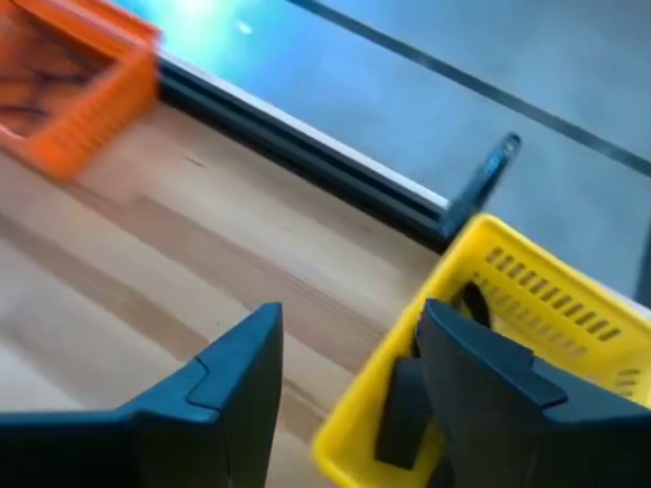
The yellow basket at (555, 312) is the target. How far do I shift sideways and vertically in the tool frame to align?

121 millimeters to the right, 64 millimeters down

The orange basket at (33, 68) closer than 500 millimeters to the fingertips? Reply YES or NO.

YES

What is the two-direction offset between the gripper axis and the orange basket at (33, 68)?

214 millimeters to the left, 64 millimeters up

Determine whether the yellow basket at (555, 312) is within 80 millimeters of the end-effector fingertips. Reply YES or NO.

NO

